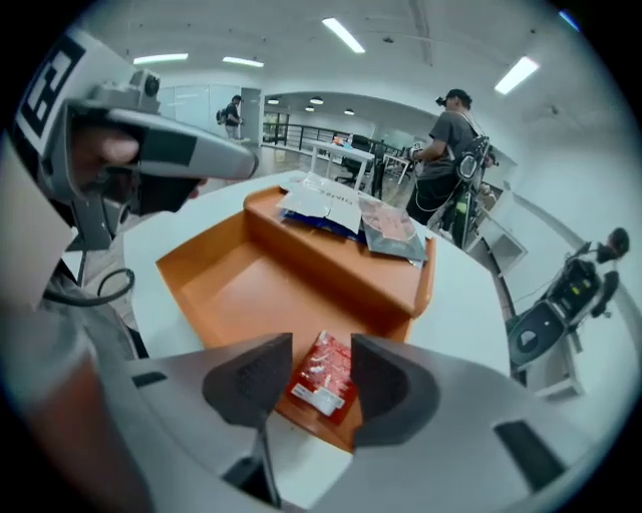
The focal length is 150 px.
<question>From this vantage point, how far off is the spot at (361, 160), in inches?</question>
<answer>62.6 inches.</answer>
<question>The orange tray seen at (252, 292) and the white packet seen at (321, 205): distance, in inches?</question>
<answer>4.9 inches.</answer>
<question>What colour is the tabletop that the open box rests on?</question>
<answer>White</answer>
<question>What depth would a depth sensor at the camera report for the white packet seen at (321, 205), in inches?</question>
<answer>6.1 inches.</answer>
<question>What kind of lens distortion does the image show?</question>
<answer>Wide-angle fisheye distortion</answer>
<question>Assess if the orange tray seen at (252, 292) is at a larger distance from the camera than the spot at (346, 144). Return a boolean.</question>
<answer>False</answer>
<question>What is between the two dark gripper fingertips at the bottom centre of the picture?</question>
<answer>It is a shiny red packet with a white label.</answer>
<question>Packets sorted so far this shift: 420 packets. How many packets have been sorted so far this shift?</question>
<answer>So far this shift, 420 packets have been sorted.</answer>
